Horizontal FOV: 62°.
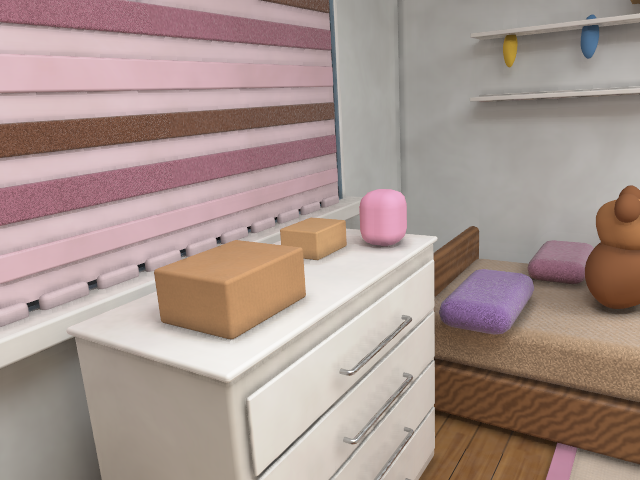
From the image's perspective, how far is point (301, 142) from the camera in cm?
231.9

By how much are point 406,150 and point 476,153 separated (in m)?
0.437

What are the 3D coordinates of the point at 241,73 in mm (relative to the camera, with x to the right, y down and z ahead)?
(-288, -611, 1957)

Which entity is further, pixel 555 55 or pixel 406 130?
pixel 406 130

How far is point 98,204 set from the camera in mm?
1510

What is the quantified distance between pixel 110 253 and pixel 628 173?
249.4 cm

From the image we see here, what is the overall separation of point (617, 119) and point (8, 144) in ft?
8.758

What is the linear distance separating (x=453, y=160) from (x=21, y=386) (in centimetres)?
252.2

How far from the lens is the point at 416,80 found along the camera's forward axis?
3.182 m

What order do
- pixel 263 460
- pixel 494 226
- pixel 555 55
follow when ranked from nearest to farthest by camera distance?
pixel 263 460, pixel 555 55, pixel 494 226

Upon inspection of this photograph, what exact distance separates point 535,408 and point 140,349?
5.195ft

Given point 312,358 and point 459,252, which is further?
point 459,252

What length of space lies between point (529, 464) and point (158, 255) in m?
1.527

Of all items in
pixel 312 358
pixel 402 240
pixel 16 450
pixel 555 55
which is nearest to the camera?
pixel 312 358

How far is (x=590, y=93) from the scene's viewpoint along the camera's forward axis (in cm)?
252.7

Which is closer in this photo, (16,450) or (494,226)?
(16,450)

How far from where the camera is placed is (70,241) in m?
1.444

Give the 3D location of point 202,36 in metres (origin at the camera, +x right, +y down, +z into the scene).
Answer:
(-0.392, -0.679, 1.780)

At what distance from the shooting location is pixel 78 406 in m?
1.581

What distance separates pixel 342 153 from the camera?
105.10 inches

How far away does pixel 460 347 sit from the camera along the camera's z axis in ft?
7.133

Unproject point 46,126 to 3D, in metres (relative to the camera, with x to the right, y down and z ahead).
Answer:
(-0.697, -0.289, 1.360)

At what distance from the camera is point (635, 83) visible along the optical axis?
2602 millimetres
